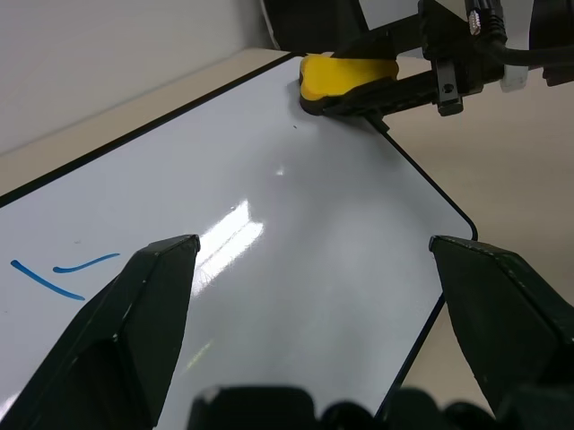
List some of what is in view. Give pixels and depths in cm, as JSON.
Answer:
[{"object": "eraser", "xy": [344, 78], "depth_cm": 23.1}]

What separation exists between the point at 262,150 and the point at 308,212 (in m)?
0.050

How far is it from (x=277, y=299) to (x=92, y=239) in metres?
0.094

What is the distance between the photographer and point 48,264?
152mm

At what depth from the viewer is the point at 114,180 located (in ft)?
0.586

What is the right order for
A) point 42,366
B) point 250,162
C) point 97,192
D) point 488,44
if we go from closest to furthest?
point 42,366 < point 488,44 < point 97,192 < point 250,162

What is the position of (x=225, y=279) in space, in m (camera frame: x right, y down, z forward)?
(-0.031, 0.032, 0.179)

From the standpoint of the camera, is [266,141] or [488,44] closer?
[488,44]

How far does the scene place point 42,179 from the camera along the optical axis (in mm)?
166

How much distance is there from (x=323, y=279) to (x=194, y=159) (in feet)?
0.329

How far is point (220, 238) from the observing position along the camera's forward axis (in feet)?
0.613

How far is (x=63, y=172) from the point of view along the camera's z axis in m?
0.171

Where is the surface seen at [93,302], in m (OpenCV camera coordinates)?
(-0.036, 0.016, 0.066)

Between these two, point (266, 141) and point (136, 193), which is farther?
point (266, 141)

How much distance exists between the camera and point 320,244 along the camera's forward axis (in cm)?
20.9

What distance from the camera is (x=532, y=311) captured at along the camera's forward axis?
0.065 meters

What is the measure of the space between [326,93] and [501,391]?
0.195 metres

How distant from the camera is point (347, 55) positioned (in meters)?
0.238
